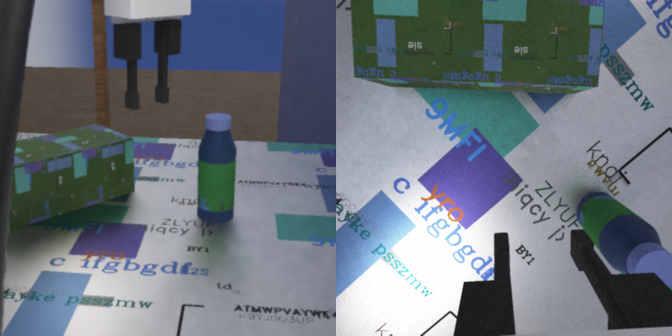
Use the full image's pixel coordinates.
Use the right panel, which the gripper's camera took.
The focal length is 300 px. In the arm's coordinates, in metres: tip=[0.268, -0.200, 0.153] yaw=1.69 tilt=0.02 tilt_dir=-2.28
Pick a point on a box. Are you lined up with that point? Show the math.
Box: pixel (479, 44)
Going straight down, the gripper lands at: (521, 185)
Offset right in the picture ≈ -0.035 m
Offset up in the picture ≈ 0.124 m
Picture right, in the arm's axes = (cos(yaw), sin(yaw)) = (cos(1.69), sin(1.69)) = (-0.119, 0.993)
Picture up, in the arm's axes = (-sin(yaw), cos(yaw)) = (-0.993, -0.119)
Move = offset right × picture right + offset up × picture up = -0.035 × (-0.119, 0.993) + 0.124 × (-0.993, -0.119) = (-0.119, -0.050) m
New position = tip + move = (0.268, -0.200) + (-0.119, -0.050) = (0.149, -0.250) m
Length of the move = √((-0.119)² + (-0.050)²) = 0.129 m
Lined up (within 0.02 m)? 0.129 ≥ 0.02, so no
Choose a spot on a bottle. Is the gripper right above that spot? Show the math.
Bottle: pixel (625, 238)
Going straight down, the gripper lands at: (521, 185)
Offset right in the picture ≈ 0.069 m
Offset up in the picture ≈ -0.019 m
Picture right, in the arm's axes = (cos(yaw), sin(yaw)) = (cos(1.69), sin(1.69)) = (-0.119, 0.993)
Picture up, in the arm's axes = (-sin(yaw), cos(yaw)) = (-0.993, -0.119)
Move = offset right × picture right + offset up × picture up = 0.069 × (-0.119, 0.993) + (-0.019) × (-0.993, -0.119) = (0.011, 0.071) m
New position = tip + move = (0.268, -0.200) + (0.011, 0.071) = (0.279, -0.129) m
Length of the move = √(0.011² + 0.071²) = 0.072 m
Lined up (within 0.02 m)? 0.072 ≥ 0.02, so no
